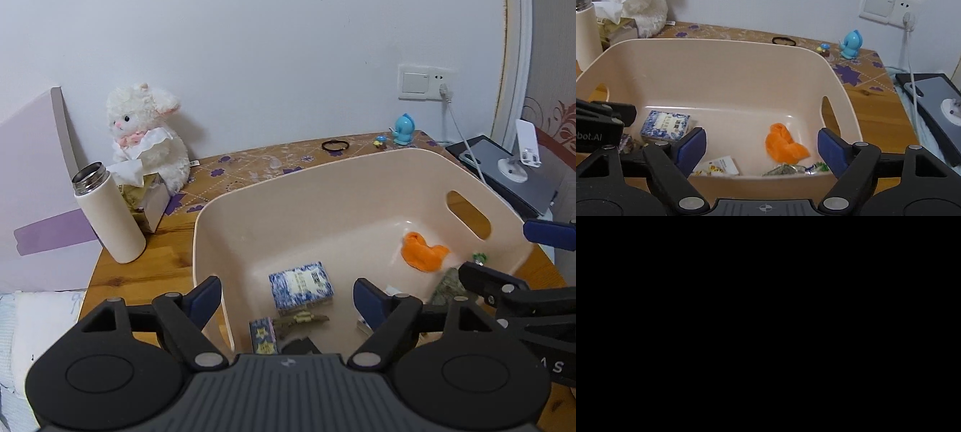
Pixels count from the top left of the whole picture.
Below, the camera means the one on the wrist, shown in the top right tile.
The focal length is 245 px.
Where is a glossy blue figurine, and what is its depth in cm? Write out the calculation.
Location: (852, 43)
Edges: (845, 58), (856, 29)
Span in pixels = √((856 − 845)² + (58 − 29)²) = 31 px
Physical span ≈ 7.6 cm
Distance = focal length × physical span ÷ span in pixels = 245 × 7.6 ÷ 31 = 60.1 cm
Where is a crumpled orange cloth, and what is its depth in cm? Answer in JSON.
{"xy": [785, 145], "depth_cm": 30.8}
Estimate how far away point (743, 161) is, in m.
0.308
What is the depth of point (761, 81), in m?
0.358
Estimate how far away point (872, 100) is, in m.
0.456
